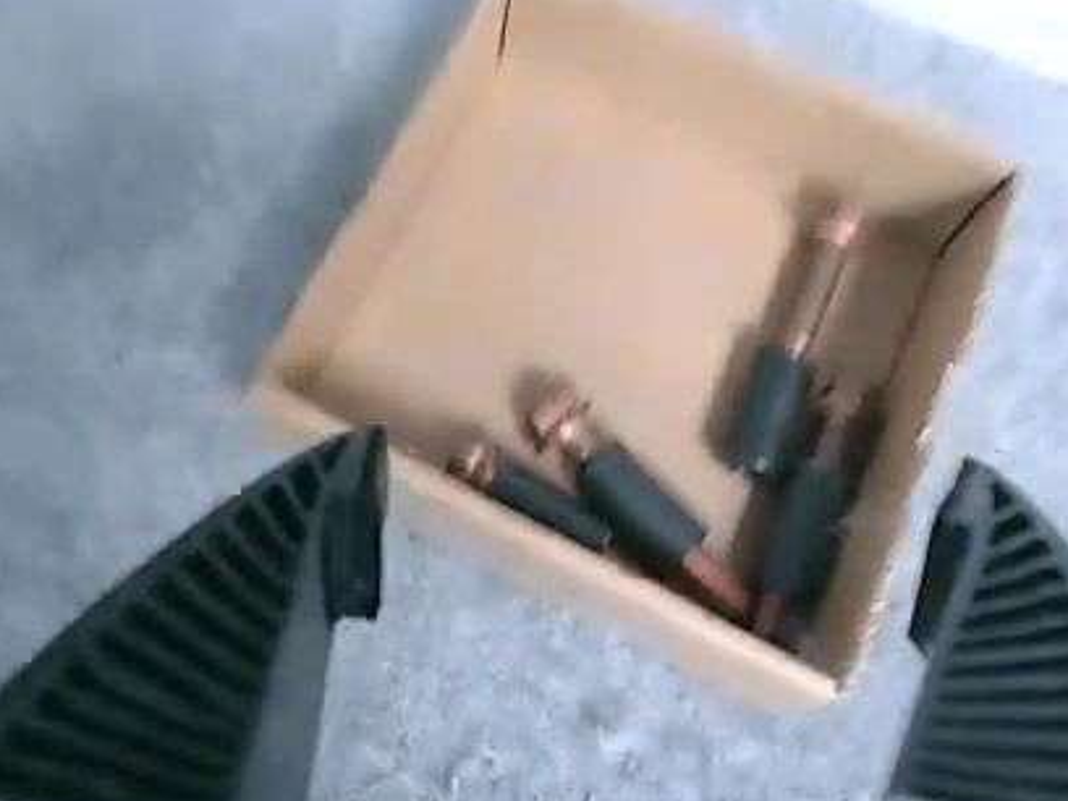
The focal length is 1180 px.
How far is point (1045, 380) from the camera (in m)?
0.349
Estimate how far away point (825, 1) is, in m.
0.401
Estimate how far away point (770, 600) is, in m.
0.304
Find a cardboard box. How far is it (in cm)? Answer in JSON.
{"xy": [587, 202], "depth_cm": 36.3}
